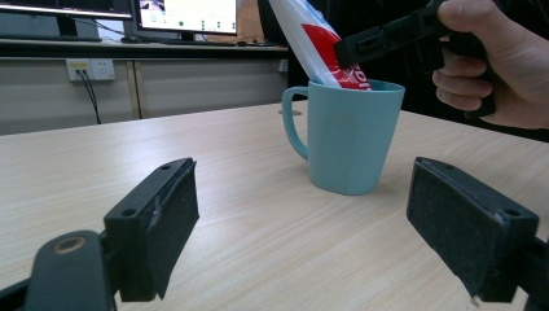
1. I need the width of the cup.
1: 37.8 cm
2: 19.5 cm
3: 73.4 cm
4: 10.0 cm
4
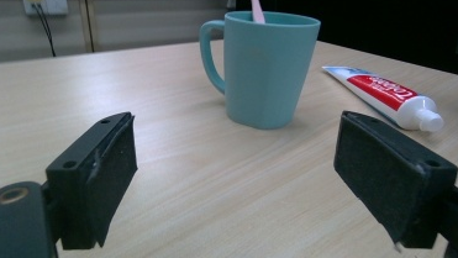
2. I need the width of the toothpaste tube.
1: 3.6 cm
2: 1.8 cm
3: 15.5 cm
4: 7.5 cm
1
